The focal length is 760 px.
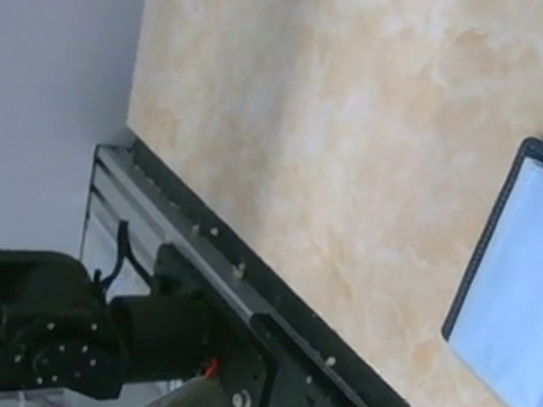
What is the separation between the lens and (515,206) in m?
0.300

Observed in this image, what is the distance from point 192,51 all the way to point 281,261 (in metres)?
0.213

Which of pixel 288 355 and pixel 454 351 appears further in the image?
pixel 288 355

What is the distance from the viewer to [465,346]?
0.323 metres

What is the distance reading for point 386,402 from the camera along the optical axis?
39.6 centimetres

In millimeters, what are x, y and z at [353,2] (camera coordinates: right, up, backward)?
(48, 112, -438)

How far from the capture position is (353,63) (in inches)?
17.13

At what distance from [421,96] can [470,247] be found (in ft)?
0.275

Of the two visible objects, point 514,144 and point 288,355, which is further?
point 288,355

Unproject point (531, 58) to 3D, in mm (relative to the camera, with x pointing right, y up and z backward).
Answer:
(111, 63, -315)

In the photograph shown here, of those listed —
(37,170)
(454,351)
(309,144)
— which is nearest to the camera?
(454,351)

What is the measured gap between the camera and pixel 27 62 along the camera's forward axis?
77.6 cm

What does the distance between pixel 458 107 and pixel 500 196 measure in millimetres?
59

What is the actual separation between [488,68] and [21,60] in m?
0.541

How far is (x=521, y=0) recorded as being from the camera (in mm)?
323

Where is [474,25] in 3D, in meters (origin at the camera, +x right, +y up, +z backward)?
(0.094, 0.083, -0.349)

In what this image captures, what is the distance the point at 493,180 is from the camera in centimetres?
33.2

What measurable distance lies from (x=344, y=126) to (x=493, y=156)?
0.402 ft

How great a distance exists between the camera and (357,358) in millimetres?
424

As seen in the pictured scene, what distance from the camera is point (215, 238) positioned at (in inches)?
23.29

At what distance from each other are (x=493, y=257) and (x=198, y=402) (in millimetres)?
206

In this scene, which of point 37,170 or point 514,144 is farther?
point 37,170

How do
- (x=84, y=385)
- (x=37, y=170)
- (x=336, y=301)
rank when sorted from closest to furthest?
(x=336, y=301), (x=84, y=385), (x=37, y=170)
